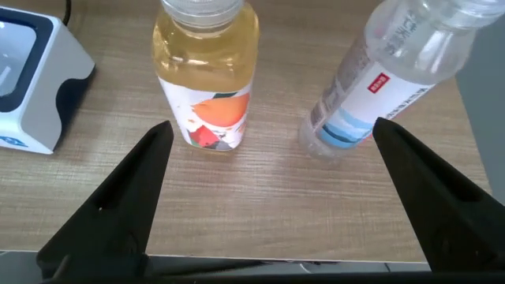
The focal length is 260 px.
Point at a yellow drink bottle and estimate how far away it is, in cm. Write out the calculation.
Location: (207, 75)
Endpoints: (158, 75), (253, 75)
Span in pixels = 253 - 158 = 95 px
Physical span ~ 5.6 cm
Depth = focal length * physical span / span in pixels = 260 * 5.6 / 95 = 15.3 cm
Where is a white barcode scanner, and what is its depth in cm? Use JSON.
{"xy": [31, 79], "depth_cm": 21.3}
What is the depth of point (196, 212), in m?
0.246
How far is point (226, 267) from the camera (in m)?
0.234
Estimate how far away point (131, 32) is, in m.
0.310
